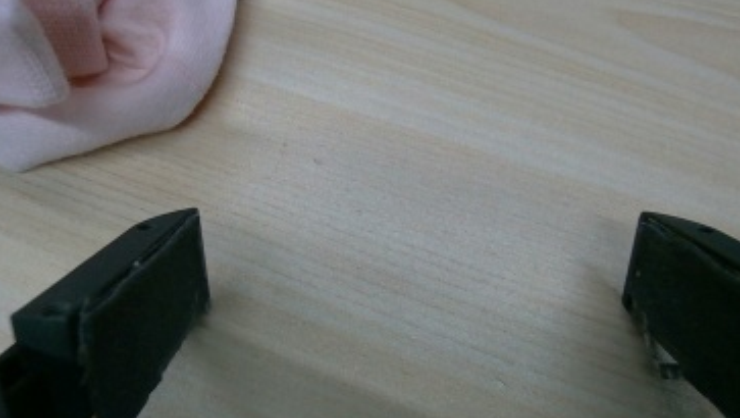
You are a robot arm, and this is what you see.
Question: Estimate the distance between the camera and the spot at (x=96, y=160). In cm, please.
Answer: 11.6 cm

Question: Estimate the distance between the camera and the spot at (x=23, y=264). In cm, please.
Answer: 10.4 cm

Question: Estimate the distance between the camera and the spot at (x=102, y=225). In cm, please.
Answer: 10.8 cm

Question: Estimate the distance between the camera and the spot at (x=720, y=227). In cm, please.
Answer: 10.6 cm

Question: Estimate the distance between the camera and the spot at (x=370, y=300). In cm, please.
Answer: 9.9 cm

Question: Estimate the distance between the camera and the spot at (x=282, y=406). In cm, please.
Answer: 9.0 cm

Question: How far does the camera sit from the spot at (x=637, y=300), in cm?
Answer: 8.5 cm

